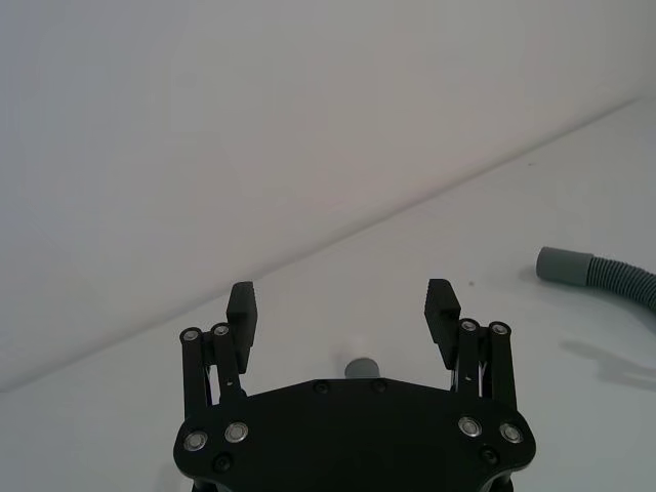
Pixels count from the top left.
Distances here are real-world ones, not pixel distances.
Q: distance between the point at 555,88 and the point at 545,316? Answer: Around 0.460 m
For this photo, is the point at 597,289 or the point at 555,88 closer to the camera? Answer: The point at 597,289
Could you figure out which of the point at 124,134 and the point at 296,256 is farther away? Answer: The point at 296,256
The point at 121,222 — depth? Answer: Around 0.325 m
distance from camera to the point at 129,26? Answer: Around 0.278 m
Guess how far the point at 545,316 is from the lens. Answer: Around 0.314 m
How far off is the point at 296,256 from the point at 129,26? Answer: Around 0.246 m
